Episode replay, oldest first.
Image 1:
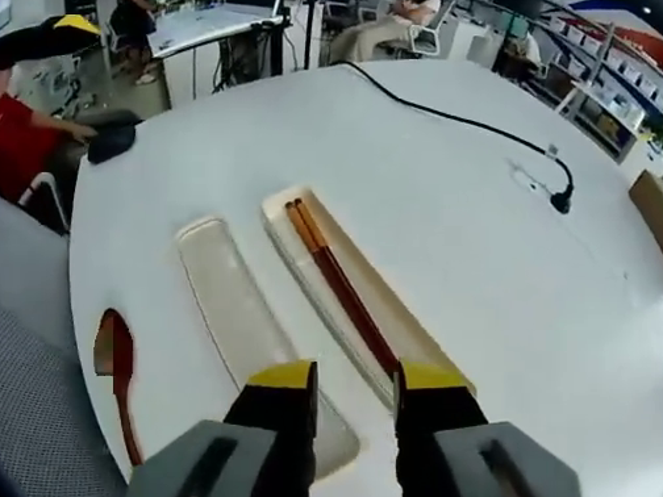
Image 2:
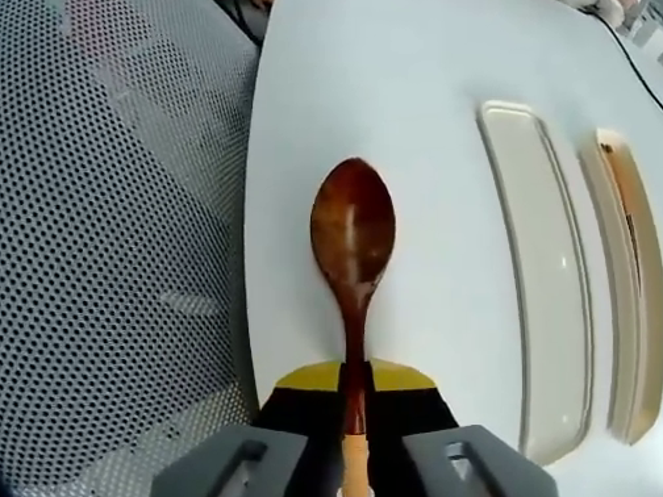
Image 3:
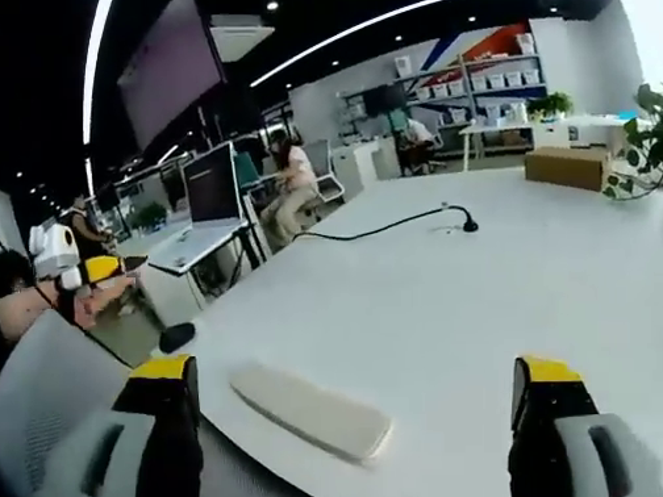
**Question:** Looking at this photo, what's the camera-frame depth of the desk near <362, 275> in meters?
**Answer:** 0.572 m

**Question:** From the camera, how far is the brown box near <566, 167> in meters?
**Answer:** 0.598 m

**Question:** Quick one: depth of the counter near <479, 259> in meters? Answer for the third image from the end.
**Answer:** 0.251 m

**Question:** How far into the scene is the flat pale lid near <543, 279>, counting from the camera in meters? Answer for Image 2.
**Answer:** 0.123 m

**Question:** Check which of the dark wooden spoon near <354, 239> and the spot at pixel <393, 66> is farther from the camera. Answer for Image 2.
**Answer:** the spot at pixel <393, 66>

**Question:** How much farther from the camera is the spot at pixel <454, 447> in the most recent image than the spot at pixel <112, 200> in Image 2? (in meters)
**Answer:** 0.106 m

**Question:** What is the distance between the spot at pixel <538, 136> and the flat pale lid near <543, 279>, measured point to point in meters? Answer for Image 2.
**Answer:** 0.103 m

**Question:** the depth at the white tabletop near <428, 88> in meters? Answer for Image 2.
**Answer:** 0.160 m

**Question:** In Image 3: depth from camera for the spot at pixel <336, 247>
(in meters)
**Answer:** 0.743 m

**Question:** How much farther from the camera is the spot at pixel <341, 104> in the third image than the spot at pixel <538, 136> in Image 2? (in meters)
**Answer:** 5.923 m

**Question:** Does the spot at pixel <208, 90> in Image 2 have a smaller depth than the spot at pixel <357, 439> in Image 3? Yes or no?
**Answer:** yes

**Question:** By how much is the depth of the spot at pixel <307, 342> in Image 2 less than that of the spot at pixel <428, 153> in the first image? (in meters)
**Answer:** 0.220 m

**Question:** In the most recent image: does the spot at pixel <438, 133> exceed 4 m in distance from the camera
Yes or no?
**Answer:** yes

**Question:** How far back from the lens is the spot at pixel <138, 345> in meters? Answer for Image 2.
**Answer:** 0.099 m

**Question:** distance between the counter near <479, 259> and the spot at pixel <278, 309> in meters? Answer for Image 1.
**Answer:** 0.197 m

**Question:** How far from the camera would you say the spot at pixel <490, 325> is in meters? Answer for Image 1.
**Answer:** 0.211 m

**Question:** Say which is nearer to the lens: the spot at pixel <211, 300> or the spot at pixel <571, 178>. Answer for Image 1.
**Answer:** the spot at pixel <211, 300>

